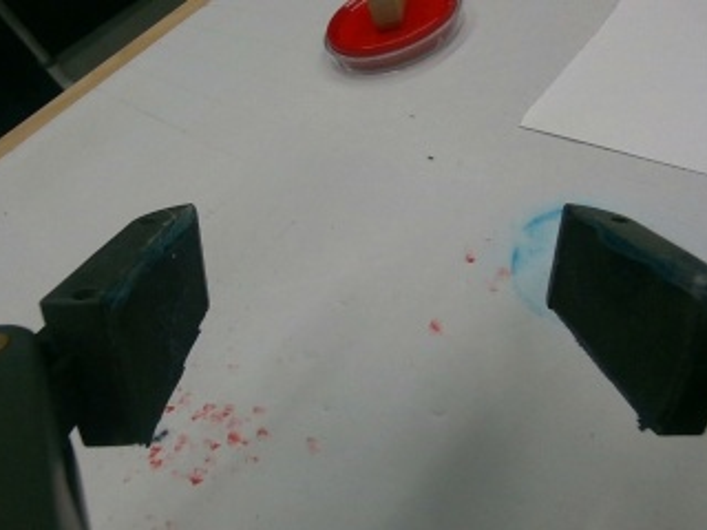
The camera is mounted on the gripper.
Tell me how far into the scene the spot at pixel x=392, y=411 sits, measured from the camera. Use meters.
0.149 m
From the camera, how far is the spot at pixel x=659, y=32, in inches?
8.3 in
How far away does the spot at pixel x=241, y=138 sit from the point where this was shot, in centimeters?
26.9 cm
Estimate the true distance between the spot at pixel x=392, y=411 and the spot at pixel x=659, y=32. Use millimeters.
205 mm
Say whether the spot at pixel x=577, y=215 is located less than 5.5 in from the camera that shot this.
yes
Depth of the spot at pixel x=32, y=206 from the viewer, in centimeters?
29.8 cm
